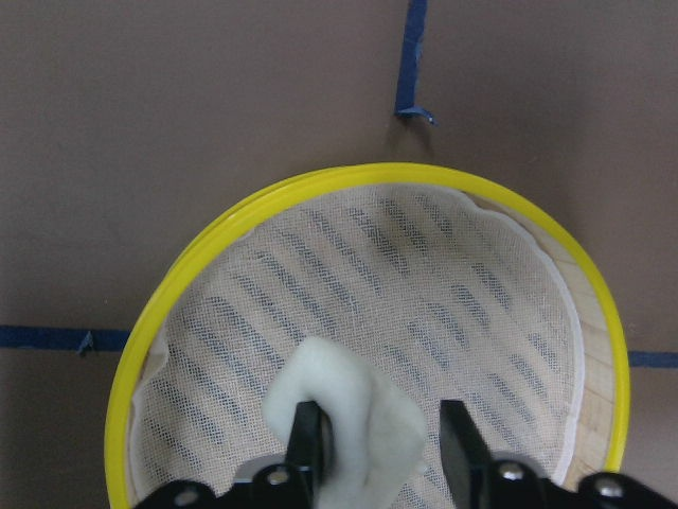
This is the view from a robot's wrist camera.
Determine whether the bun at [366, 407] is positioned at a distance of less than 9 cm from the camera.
No.
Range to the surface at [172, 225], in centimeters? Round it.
Depth: 23 cm.
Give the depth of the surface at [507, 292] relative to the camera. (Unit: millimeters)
I'd say 240 mm.
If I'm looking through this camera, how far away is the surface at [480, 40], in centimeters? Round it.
Somewhere near 25 cm.
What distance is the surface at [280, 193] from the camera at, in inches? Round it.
7 in or so.
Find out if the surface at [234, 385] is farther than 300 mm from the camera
No.
